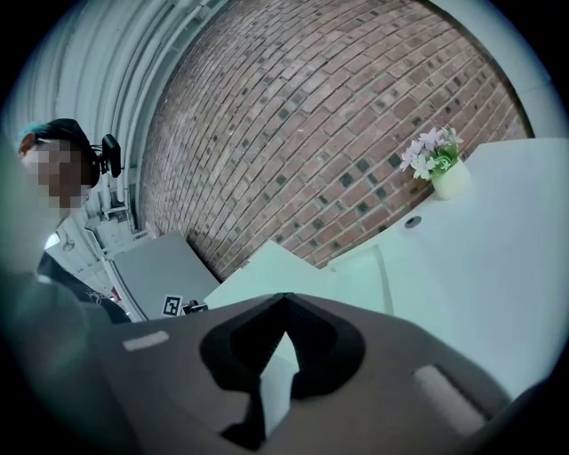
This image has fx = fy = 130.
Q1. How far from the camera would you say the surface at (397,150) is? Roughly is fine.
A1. Roughly 34 cm.

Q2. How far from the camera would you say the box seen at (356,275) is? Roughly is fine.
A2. Roughly 37 cm.

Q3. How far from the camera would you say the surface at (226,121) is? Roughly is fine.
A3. Roughly 52 cm.

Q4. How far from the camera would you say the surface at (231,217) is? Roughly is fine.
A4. Roughly 69 cm.

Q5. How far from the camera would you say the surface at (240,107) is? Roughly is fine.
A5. Roughly 48 cm.

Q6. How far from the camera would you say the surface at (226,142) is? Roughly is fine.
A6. Roughly 56 cm.

